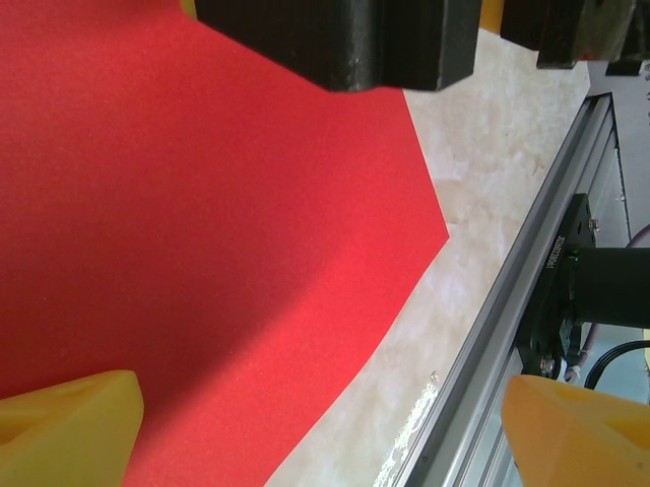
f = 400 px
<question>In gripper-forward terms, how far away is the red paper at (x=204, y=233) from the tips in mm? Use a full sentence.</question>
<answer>Ignoring sideways offset, the red paper at (x=204, y=233) is ahead of the fingertips along the gripper's axis by 35 millimetres.</answer>
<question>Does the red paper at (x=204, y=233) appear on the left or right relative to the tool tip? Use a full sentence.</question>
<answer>In the photo, the red paper at (x=204, y=233) is found to the left of the gripper.</answer>
